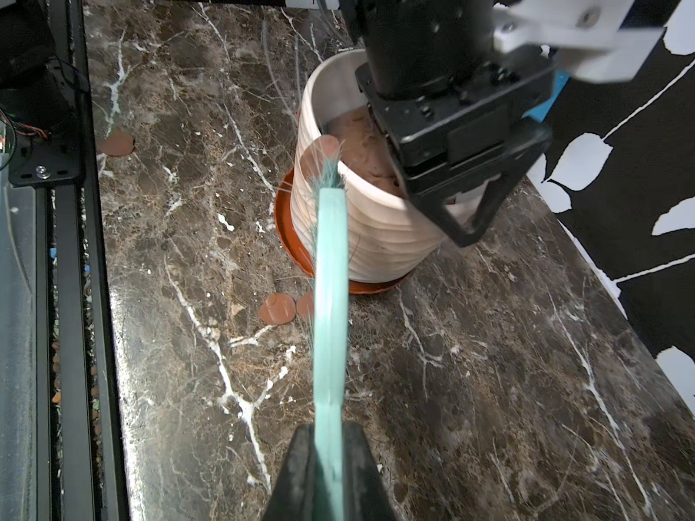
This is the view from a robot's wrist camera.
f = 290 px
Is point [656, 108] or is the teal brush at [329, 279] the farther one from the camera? point [656, 108]
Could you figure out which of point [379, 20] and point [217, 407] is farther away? point [217, 407]
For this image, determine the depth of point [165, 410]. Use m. 0.271
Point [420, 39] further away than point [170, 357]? No
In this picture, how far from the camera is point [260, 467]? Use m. 0.276
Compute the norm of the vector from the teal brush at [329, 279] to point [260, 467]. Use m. 0.279
